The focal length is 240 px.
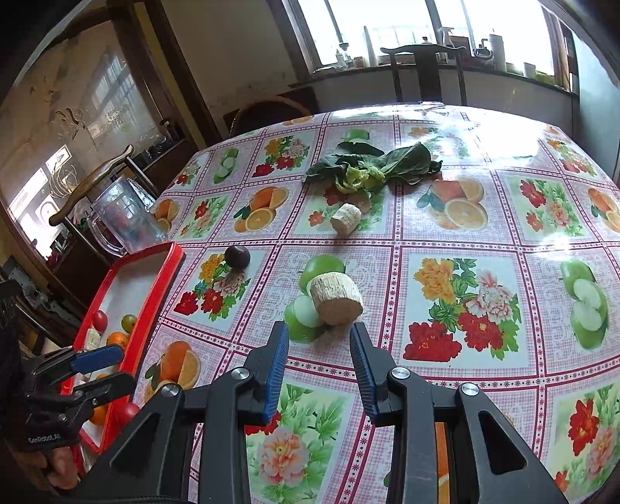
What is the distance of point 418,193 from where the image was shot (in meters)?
0.241

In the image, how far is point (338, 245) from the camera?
23.3 centimetres

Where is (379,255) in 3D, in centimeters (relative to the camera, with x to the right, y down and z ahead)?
(5.7, -1.0, 21.0)

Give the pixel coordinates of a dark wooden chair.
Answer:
(426, 68)

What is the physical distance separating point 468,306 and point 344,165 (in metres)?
0.210

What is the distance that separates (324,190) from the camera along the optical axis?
0.295 m

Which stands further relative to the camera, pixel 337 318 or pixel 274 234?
pixel 274 234

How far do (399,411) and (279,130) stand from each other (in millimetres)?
458

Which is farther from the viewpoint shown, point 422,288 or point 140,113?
point 140,113

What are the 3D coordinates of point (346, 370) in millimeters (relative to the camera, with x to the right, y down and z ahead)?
(21, 71, 153)

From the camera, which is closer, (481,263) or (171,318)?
(481,263)

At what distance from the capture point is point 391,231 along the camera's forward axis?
0.222m

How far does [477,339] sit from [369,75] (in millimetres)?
1483

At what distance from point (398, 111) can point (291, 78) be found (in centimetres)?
135.1

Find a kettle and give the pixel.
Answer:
(483, 52)

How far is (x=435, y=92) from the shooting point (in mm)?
878

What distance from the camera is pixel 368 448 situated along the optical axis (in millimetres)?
113

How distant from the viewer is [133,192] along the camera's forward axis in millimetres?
294

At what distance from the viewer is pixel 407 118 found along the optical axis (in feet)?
1.032
